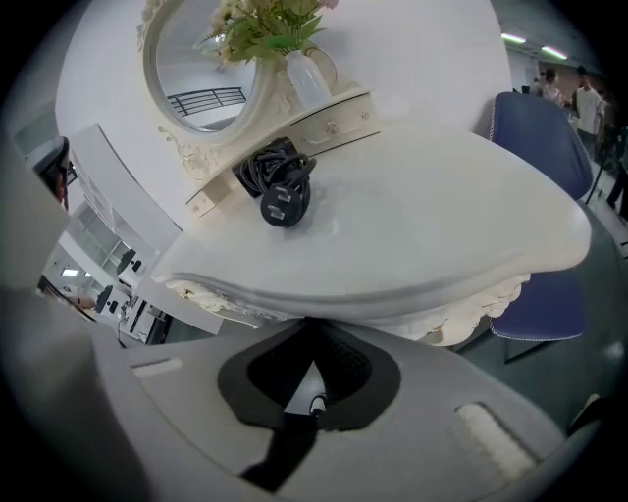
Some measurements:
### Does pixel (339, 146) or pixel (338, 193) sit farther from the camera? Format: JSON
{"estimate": "pixel (339, 146)"}

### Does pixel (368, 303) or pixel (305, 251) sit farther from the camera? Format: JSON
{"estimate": "pixel (305, 251)"}

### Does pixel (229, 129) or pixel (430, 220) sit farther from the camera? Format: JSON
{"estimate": "pixel (229, 129)"}

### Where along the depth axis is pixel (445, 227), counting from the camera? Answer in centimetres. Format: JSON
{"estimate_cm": 6.6}

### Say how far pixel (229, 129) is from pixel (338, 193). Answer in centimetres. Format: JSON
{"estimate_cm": 48.7}

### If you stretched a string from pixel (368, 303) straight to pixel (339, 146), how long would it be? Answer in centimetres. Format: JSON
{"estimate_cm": 30.8}

